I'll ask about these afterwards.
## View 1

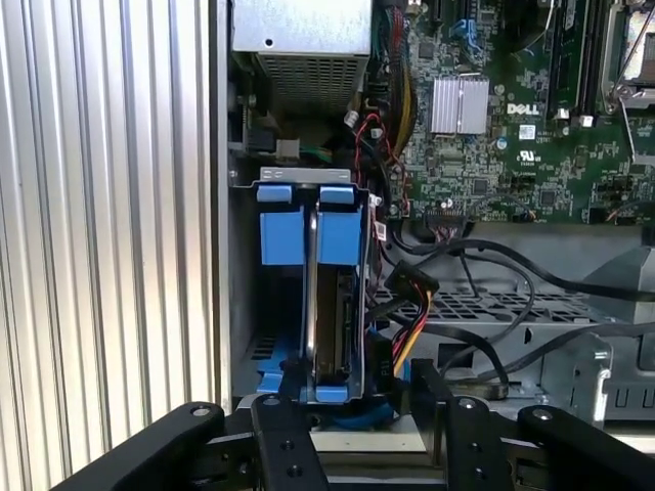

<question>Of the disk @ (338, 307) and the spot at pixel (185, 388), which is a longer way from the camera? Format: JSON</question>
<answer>{"value": "spot at pixel (185, 388)"}</answer>
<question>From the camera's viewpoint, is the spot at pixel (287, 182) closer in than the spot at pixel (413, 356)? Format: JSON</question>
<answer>{"value": true}</answer>
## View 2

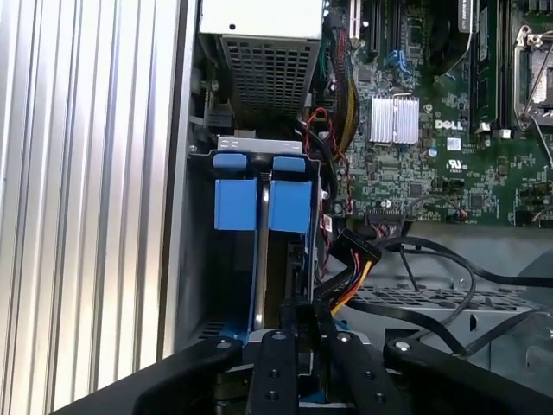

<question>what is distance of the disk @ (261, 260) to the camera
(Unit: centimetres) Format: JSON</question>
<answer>{"value_cm": 18.2}</answer>
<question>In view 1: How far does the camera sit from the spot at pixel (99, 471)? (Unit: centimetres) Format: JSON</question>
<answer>{"value_cm": 7.7}</answer>
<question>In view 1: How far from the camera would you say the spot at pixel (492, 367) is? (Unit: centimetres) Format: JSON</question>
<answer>{"value_cm": 27.0}</answer>
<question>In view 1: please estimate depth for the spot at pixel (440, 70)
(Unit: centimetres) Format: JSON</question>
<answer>{"value_cm": 32.4}</answer>
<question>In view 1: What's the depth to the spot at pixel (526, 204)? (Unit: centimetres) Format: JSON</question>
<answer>{"value_cm": 34.3}</answer>
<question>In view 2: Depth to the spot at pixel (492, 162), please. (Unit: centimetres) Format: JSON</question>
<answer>{"value_cm": 32.5}</answer>
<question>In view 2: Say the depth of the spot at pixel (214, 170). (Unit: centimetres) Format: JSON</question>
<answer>{"value_cm": 17.9}</answer>
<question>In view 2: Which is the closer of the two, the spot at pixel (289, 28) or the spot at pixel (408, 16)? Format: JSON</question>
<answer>{"value": "spot at pixel (289, 28)"}</answer>
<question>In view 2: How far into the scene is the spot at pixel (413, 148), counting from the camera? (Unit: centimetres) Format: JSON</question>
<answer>{"value_cm": 32.2}</answer>
